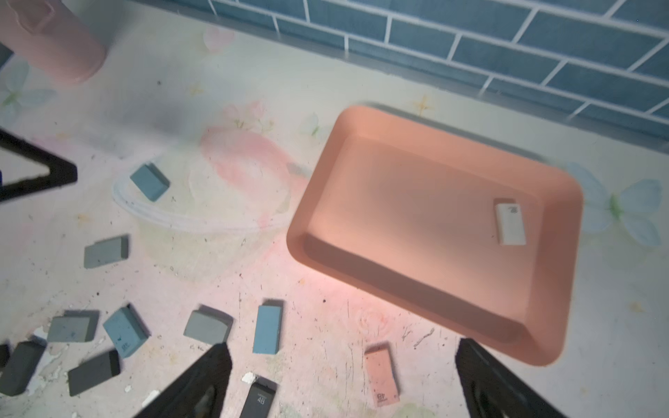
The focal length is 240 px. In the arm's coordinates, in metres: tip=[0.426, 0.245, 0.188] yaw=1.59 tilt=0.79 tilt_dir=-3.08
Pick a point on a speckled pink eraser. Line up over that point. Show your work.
Speckled pink eraser: pixel (377, 359)
Spot straight below the gripper: (345, 319)
Error right in the picture ≈ 0.032 m
Error up in the picture ≈ -0.035 m
Picture right, in the arm's axes = (cos(yaw), sin(yaw)) = (cos(1.59), sin(1.59)) = (-0.019, 1.000)
Picture up, in the arm's axes = (-sin(yaw), cos(yaw)) = (-1.000, -0.019)
Move = error right × picture right + error up × picture up = 0.032 × (-0.019, 1.000) + (-0.035) × (-1.000, -0.019) = (0.034, 0.033) m
Goal = tip + move = (0.426, 0.245) + (0.034, 0.033) = (0.460, 0.278) m
Length of the move = √(0.034² + 0.033²) = 0.047 m
Lined up to begin with (within 0.02 m)? 0.047 ≥ 0.02, so no
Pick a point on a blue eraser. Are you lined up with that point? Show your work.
Blue eraser: pixel (124, 330)
Spot straight below the gripper: (345, 319)
Error right in the picture ≈ -0.242 m
Error up in the picture ≈ -0.011 m
Picture right, in the arm's axes = (cos(yaw), sin(yaw)) = (cos(1.59), sin(1.59)) = (-0.019, 1.000)
Picture up, in the arm's axes = (-sin(yaw), cos(yaw)) = (-1.000, -0.019)
Move = error right × picture right + error up × picture up = -0.242 × (-0.019, 1.000) + (-0.011) × (-1.000, -0.019) = (0.016, -0.242) m
Goal = tip + move = (0.426, 0.245) + (0.016, -0.242) = (0.442, 0.003) m
Length of the move = √(0.016² + (-0.242)²) = 0.243 m
Lined up (within 0.02 m)? 0.243 ≥ 0.02, so no
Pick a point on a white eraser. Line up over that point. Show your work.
White eraser: pixel (509, 215)
Spot straight below the gripper: (345, 319)
Error right in the picture ≈ 0.194 m
Error up in the picture ≈ 0.107 m
Picture right, in the arm's axes = (cos(yaw), sin(yaw)) = (cos(1.59), sin(1.59)) = (-0.019, 1.000)
Picture up, in the arm's axes = (-sin(yaw), cos(yaw)) = (-1.000, -0.019)
Move = error right × picture right + error up × picture up = 0.194 × (-0.019, 1.000) + 0.107 × (-1.000, -0.019) = (-0.111, 0.192) m
Goal = tip + move = (0.426, 0.245) + (-0.111, 0.192) = (0.315, 0.437) m
Length of the move = √((-0.111)² + 0.192²) = 0.222 m
Lined up to begin with (within 0.02 m)? 0.222 ≥ 0.02, so no
